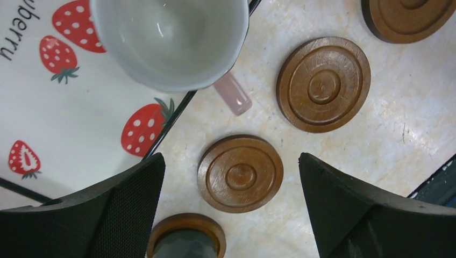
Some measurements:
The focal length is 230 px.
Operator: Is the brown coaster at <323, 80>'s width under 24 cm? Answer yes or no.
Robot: yes
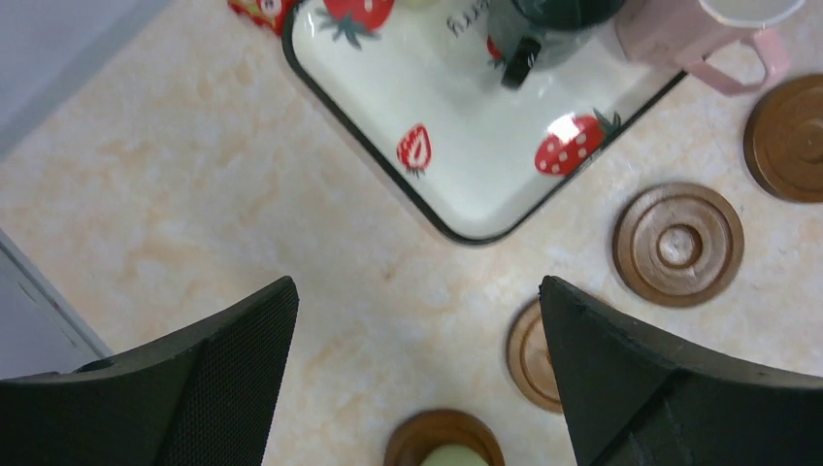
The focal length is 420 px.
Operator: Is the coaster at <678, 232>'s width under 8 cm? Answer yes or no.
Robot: no
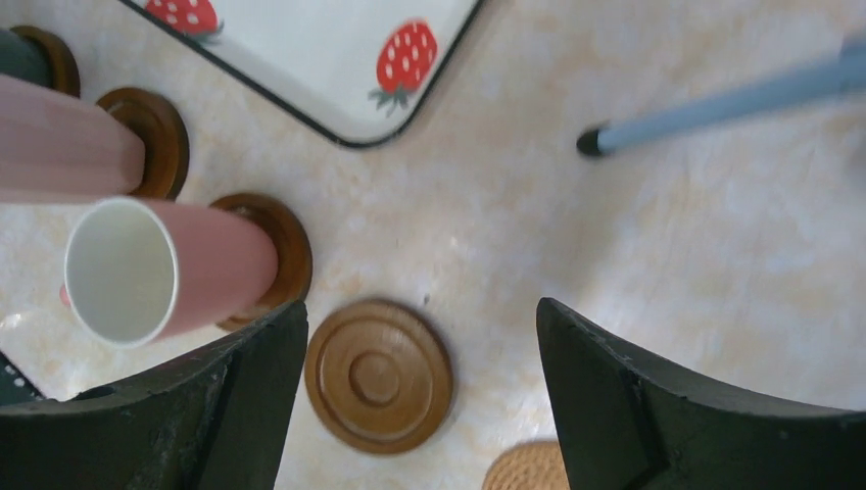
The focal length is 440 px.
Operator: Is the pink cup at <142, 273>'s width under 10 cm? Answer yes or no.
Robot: yes
